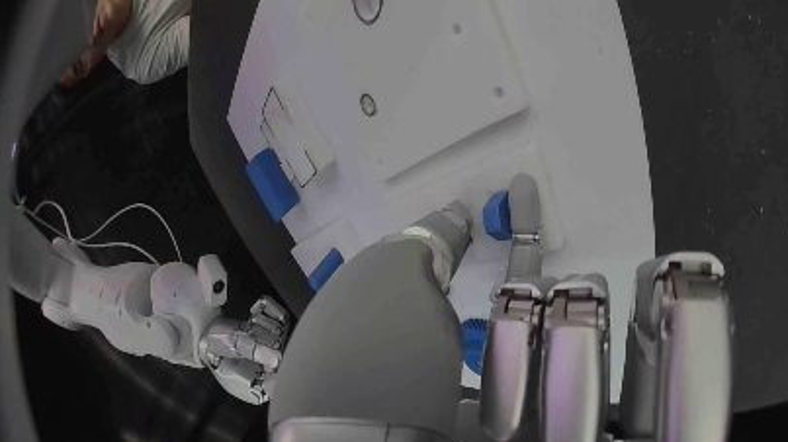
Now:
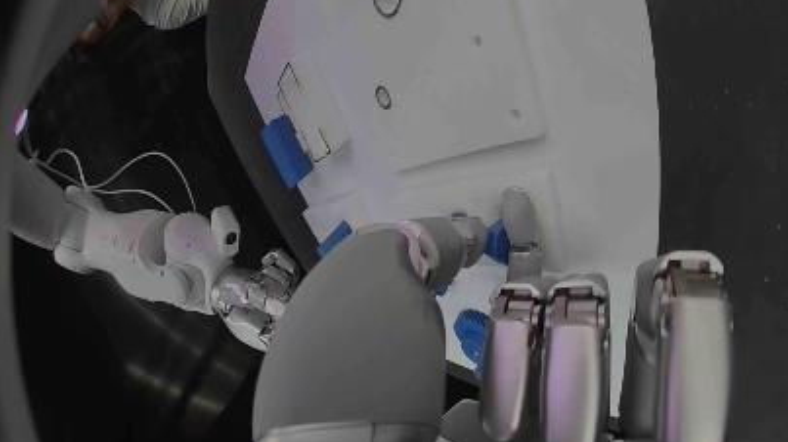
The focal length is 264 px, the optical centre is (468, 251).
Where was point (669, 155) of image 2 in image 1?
[648, 106]
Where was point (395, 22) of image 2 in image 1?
[377, 27]
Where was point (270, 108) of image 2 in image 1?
[254, 143]
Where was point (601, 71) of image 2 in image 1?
[574, 37]
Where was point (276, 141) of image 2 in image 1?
[261, 175]
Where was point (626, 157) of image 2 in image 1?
[608, 115]
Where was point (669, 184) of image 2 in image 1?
[653, 135]
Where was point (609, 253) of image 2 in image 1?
[604, 219]
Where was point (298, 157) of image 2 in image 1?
[283, 188]
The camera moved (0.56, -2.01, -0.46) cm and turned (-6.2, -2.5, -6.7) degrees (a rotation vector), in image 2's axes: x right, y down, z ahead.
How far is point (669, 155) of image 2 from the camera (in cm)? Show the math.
Same point in image 1: (648, 106)
Lens distortion: too large to triangulate
Depth by eye ≈ 9.4 cm
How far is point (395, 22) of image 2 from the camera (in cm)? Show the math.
Same point in image 1: (377, 27)
Lens distortion: too large to triangulate
Depth by eye ≈ 11.4 cm
